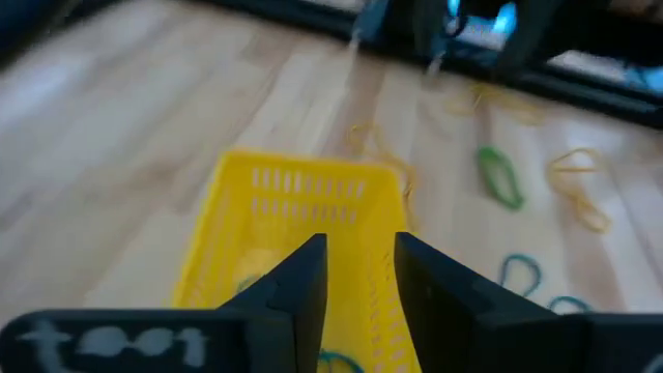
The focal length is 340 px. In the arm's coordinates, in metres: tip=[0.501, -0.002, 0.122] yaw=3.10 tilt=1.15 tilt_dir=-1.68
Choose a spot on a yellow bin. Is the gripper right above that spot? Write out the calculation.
Yellow bin: at (282, 198)
Spot straight below the gripper: (317, 372)
Offset right in the picture ≈ -0.034 m
Offset up in the picture ≈ 0.101 m
Picture right, in the arm's axes = (cos(yaw), sin(yaw)) = (cos(3.10), sin(3.10)) = (-0.999, 0.042)
Picture up, in the arm's axes = (-sin(yaw), cos(yaw)) = (-0.042, -0.999)
Move = offset right × picture right + offset up × picture up = -0.034 × (-0.999, 0.042) + 0.101 × (-0.042, -0.999) = (0.030, -0.102) m
New position = tip + move = (0.501, -0.002) + (0.030, -0.102) = (0.531, -0.104) m
Distance to move = √(0.030² + (-0.102)²) = 0.106 m
Lined up (within 0.02 m)? 0.106 ≥ 0.02, so no
